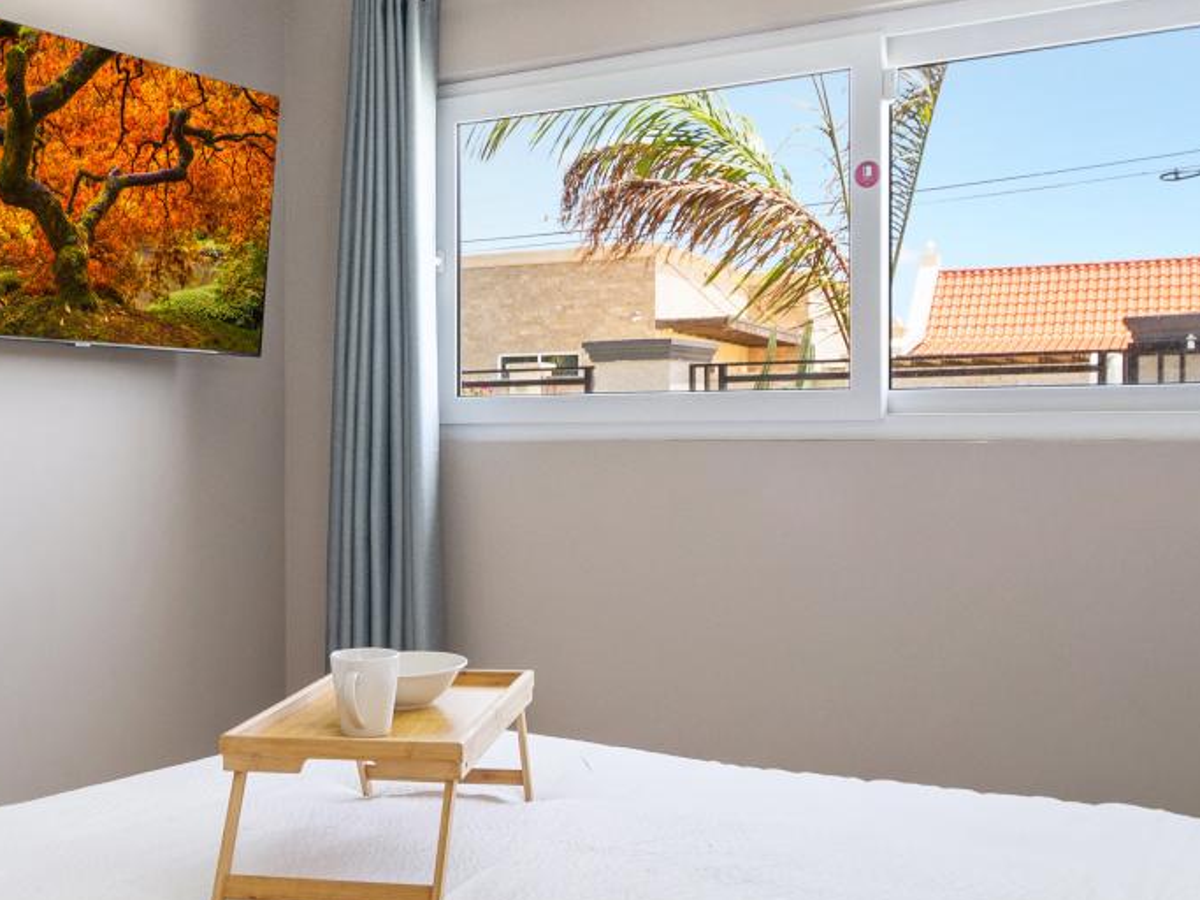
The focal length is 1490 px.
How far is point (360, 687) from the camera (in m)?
1.672
